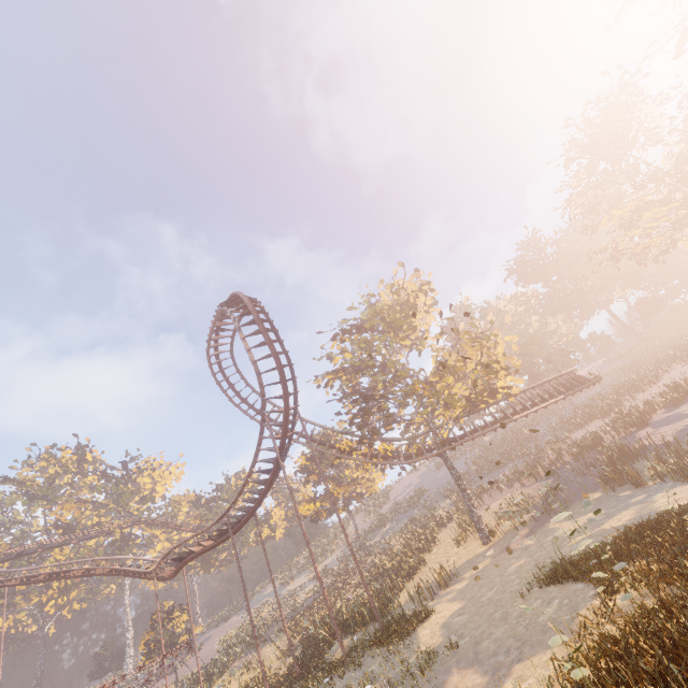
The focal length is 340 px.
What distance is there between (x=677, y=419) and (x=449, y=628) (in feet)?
69.2

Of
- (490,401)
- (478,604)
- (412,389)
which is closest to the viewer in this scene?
(478,604)

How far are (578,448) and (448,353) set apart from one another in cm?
1380

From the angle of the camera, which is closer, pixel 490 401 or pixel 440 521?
pixel 490 401

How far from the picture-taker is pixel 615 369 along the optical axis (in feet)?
189

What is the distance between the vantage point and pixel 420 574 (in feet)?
83.2

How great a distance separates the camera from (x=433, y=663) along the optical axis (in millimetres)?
10875

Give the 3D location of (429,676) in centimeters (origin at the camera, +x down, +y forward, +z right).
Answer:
(1006, 1041, 259)

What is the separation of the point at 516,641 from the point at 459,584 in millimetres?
10890

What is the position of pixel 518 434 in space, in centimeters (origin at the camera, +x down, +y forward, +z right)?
(1340, 5075, 2577)

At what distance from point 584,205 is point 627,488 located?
40.4m

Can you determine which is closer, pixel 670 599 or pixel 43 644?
pixel 670 599

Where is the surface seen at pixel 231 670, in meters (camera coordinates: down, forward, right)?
(28.72, 30.28, -9.89)

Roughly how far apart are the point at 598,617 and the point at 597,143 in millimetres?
45188

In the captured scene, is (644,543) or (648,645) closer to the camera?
(648,645)

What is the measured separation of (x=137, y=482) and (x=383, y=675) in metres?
67.0

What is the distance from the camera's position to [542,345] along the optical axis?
5188cm

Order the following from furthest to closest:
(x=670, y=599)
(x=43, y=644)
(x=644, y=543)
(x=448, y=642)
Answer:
(x=43, y=644) → (x=448, y=642) → (x=644, y=543) → (x=670, y=599)

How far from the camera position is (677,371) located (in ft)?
113

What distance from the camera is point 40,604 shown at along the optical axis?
54.7 metres

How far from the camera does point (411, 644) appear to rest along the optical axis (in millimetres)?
12930

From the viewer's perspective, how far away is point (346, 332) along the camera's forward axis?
90.7ft

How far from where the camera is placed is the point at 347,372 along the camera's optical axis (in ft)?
92.5
